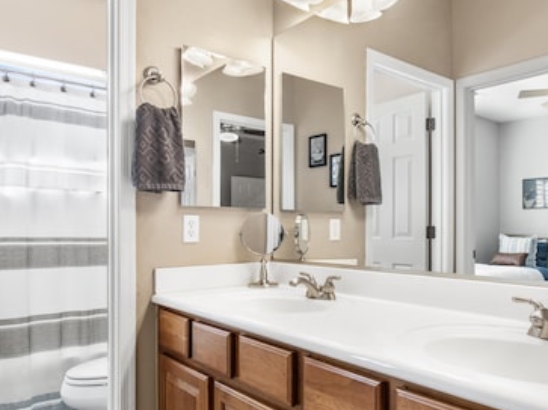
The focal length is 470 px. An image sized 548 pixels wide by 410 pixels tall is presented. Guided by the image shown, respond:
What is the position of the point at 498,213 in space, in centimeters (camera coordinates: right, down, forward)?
(65, 2, 131)

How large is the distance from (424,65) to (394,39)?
0.69 ft

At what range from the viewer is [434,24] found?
1.59 m

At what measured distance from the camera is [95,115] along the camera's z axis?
2.99 metres

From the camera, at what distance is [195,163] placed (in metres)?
2.08

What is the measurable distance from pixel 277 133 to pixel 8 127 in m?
1.47

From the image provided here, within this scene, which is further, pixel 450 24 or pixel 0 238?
pixel 0 238

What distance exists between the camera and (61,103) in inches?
114

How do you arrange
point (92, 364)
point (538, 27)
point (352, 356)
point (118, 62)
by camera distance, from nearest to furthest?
1. point (352, 356)
2. point (538, 27)
3. point (118, 62)
4. point (92, 364)

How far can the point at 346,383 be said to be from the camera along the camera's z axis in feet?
3.24

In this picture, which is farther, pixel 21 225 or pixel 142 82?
pixel 21 225

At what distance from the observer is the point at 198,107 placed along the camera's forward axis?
2099 millimetres

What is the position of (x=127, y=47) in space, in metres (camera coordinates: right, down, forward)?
(-0.54, -0.58, 1.93)

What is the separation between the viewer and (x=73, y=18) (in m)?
3.05

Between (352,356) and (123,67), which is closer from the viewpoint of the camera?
(352,356)

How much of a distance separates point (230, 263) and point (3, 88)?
5.22 ft

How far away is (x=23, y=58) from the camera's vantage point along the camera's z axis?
2.89 meters

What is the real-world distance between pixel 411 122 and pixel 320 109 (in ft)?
1.77

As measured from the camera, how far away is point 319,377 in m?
1.07

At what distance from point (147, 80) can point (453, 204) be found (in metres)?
1.26

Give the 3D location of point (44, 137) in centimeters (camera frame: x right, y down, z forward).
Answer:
(-124, -35, 284)

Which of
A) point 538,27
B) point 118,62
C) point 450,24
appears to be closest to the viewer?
point 538,27

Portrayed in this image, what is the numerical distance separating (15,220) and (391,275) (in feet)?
6.86
